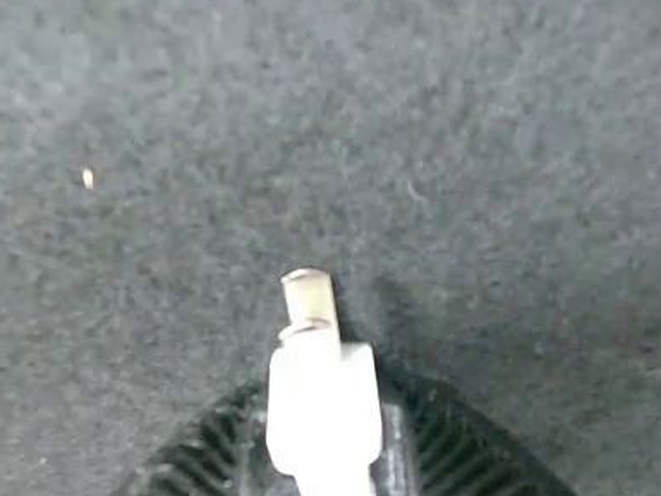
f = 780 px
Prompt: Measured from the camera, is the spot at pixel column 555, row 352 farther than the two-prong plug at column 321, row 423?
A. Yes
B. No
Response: A.

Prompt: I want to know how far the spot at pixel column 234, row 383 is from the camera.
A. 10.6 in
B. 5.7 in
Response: B.

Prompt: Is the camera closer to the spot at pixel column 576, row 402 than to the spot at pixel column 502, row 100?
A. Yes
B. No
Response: B.

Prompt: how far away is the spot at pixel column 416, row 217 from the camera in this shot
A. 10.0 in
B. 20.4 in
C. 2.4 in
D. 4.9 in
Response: D.

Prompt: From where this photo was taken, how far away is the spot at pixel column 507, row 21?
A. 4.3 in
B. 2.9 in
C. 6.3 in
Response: A.

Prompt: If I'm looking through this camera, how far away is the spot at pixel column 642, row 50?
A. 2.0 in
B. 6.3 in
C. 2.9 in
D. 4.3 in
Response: D.

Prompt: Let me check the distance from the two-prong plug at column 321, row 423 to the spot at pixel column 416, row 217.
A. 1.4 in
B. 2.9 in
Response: A.

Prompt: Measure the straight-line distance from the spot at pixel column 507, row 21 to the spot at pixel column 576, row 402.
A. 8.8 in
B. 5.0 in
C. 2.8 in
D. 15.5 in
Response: C.

